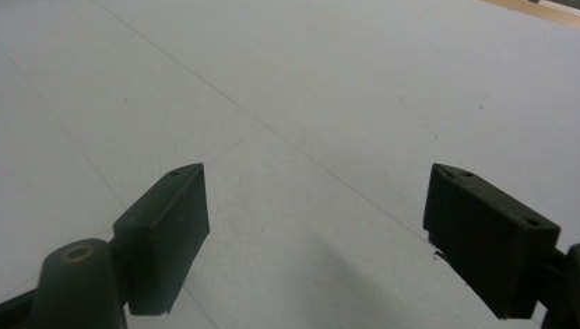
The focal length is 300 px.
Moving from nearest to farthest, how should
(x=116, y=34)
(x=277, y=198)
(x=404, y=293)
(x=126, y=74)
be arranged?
(x=404, y=293), (x=277, y=198), (x=126, y=74), (x=116, y=34)

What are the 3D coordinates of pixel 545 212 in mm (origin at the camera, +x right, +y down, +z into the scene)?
(137, 26, 162)

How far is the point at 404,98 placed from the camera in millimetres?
221

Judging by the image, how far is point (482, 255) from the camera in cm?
7.4

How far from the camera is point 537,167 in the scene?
0.598 ft

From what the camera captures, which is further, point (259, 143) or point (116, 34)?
point (116, 34)

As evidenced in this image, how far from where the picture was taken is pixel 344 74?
237 mm

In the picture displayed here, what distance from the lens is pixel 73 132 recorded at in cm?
19.2

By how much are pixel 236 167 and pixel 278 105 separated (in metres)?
0.060

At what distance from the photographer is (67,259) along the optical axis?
0.199 feet

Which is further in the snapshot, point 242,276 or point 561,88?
point 561,88

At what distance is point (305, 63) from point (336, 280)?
0.172 meters

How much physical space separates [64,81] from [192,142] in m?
0.121

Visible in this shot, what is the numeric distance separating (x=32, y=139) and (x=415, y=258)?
0.763 ft

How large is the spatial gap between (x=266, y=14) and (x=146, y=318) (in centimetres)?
27.4

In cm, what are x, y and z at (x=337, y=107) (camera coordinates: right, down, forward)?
(3.3, -4.0, 21.3)

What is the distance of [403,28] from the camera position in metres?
0.285

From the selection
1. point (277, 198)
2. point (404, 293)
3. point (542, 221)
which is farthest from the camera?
point (277, 198)

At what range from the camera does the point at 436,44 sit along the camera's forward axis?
0.885 feet

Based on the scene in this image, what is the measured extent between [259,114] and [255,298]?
119mm

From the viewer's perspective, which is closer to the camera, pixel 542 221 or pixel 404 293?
pixel 542 221

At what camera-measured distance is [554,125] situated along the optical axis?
0.206 meters

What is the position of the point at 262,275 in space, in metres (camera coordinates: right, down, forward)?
(-0.013, 0.050, 0.138)
